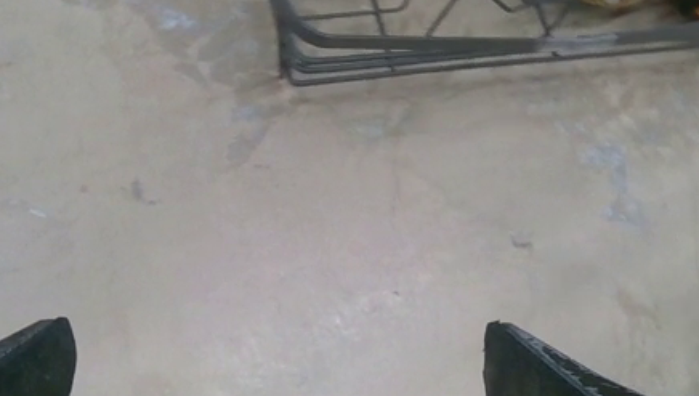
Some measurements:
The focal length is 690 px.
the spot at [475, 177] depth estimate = 17.0 in
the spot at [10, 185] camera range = 14.1 in
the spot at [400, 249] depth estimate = 15.9 in
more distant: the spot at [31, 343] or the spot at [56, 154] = The spot at [56, 154]
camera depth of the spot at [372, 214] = 16.0 in
